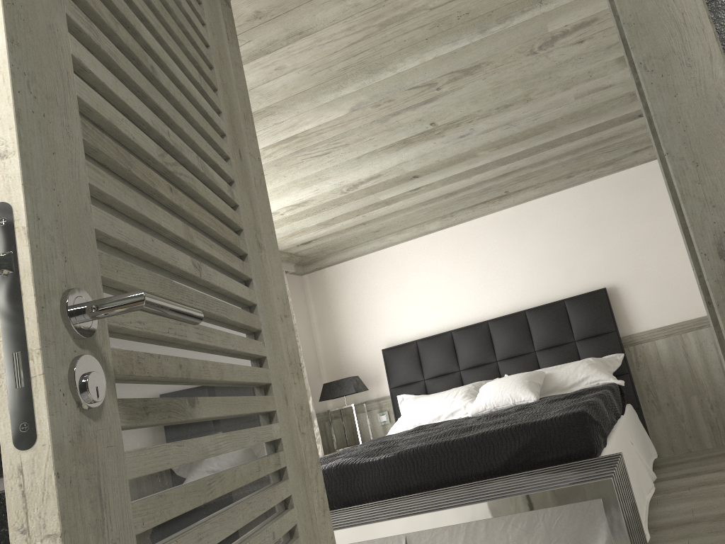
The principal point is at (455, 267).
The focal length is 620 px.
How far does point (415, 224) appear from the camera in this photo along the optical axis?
21.4ft

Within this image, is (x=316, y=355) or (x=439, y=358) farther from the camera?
(x=316, y=355)

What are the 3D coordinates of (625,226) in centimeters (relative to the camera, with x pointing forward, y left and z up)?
(598, -165, 40)

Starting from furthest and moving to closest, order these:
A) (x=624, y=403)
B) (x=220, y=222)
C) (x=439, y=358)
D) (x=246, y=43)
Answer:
(x=439, y=358) > (x=624, y=403) > (x=246, y=43) > (x=220, y=222)

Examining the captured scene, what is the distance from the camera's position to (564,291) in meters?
6.10

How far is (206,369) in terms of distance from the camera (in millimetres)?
1099

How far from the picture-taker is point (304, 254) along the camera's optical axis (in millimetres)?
6597

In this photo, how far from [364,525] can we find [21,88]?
2.42 m

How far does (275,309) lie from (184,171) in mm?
569

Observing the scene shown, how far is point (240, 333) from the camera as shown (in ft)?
4.62

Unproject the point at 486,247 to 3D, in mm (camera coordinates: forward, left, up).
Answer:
(6410, -326, 205)

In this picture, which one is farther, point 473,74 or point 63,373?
point 473,74

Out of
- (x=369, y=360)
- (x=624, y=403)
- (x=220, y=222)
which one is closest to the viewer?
(x=220, y=222)

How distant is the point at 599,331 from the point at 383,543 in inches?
125

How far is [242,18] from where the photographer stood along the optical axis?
269 cm

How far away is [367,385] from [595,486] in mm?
4498

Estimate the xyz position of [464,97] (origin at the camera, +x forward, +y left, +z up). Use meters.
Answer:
(3.93, -0.06, 1.08)

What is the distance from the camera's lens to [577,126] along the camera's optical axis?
16.0 ft

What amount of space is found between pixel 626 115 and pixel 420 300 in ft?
9.43

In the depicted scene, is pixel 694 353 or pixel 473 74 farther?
pixel 694 353

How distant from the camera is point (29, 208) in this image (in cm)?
69

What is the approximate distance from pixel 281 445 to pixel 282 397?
0.14 meters

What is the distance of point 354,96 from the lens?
141 inches
